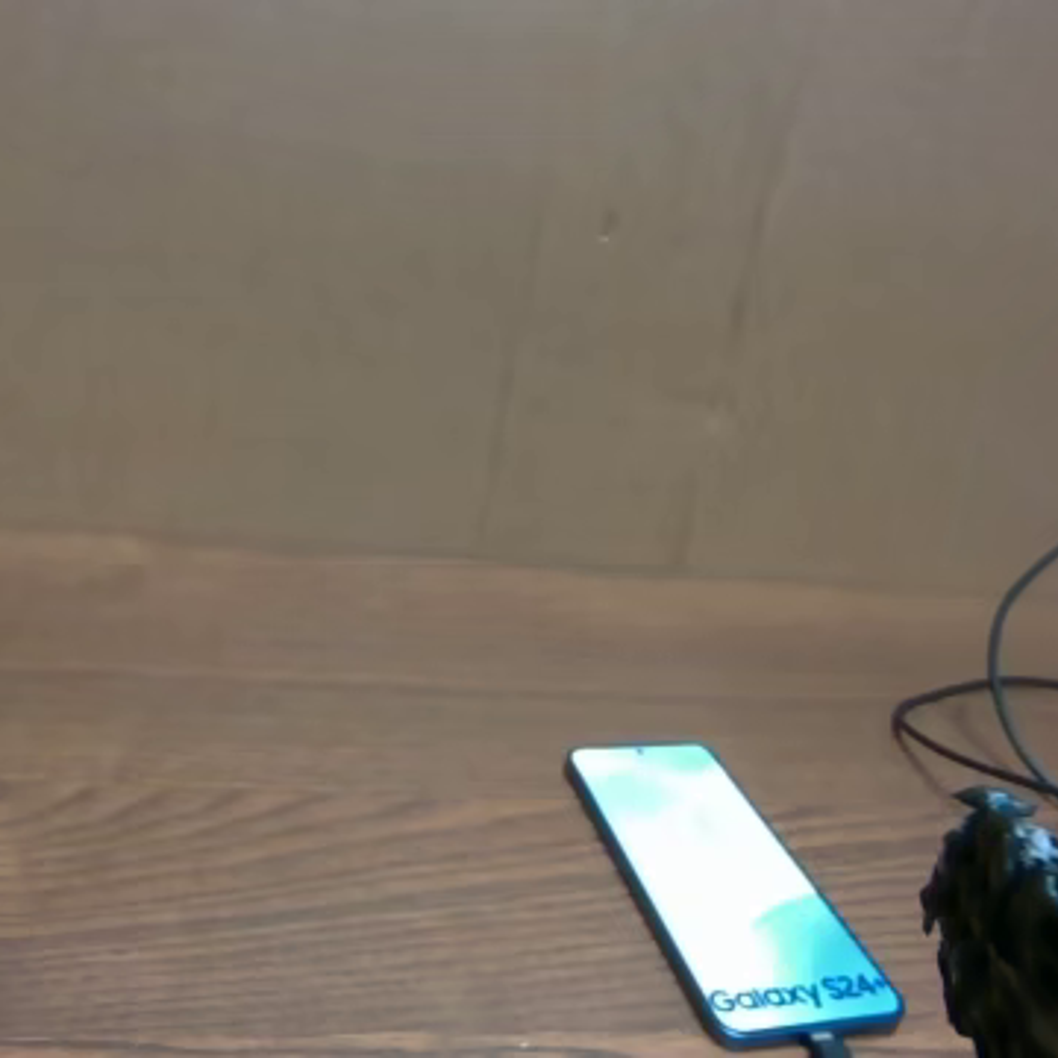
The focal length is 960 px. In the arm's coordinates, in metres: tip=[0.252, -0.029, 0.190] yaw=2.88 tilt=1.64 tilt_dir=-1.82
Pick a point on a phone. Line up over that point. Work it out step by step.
Phone: pixel (783, 980)
Going straight down, the gripper lands: below the picture
Error right in the picture ≈ 0.160 m
Error up in the picture ≈ 0.177 m
Picture right, in the arm's axes = (cos(yaw), sin(yaw)) = (cos(2.88), sin(2.88)) = (-0.966, 0.259)
Picture up, in the arm's axes = (-sin(yaw), cos(yaw)) = (-0.259, -0.966)
Move = error right · picture right + error up · picture up = 0.160 · (-0.966, 0.259) + 0.177 · (-0.259, -0.966) = (-0.200, -0.130) m
Target = tip + move = (0.252, -0.029) + (-0.200, -0.130) = (0.052, -0.159) m
Length of the move = √((-0.200)² + (-0.130)²) = 0.239 m
Already lined up (within 0.02 m)? 0.239 ≥ 0.02, so no
